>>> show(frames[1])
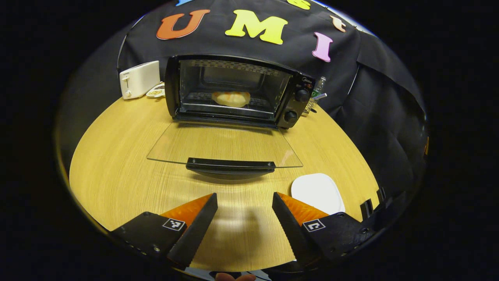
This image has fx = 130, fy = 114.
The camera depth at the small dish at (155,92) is 33 centimetres.
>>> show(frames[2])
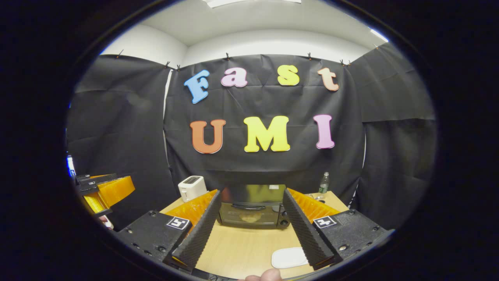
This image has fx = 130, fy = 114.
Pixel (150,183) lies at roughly 70 centimetres from the camera.
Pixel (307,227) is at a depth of 6 centimetres.
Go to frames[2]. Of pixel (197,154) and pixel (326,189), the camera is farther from pixel (197,154).
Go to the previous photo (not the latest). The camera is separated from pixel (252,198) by 18 centimetres.
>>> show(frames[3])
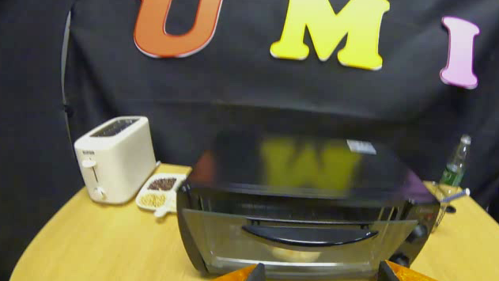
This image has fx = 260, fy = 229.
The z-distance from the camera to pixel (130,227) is 42 centimetres.
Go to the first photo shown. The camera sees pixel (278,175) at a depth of 22 centimetres.
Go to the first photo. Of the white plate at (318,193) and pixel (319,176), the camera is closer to the white plate at (318,193).
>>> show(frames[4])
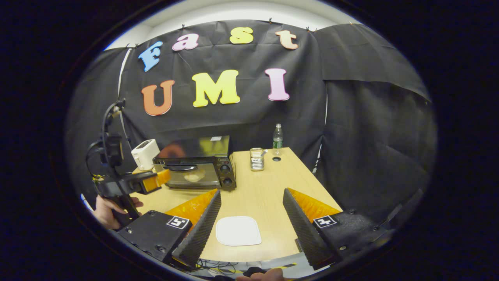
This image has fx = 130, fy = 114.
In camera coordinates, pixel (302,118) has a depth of 97 centimetres.
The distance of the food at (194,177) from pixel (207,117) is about 56 centimetres.
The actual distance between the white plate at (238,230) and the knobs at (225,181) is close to 25 centimetres.
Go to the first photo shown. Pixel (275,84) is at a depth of 28 centimetres.
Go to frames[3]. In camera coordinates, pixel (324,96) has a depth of 66 centimetres.
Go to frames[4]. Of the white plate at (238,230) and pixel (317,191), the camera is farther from pixel (317,191).
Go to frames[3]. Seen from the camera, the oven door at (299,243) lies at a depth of 23 centimetres.
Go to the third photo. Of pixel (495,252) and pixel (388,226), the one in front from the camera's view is pixel (388,226).
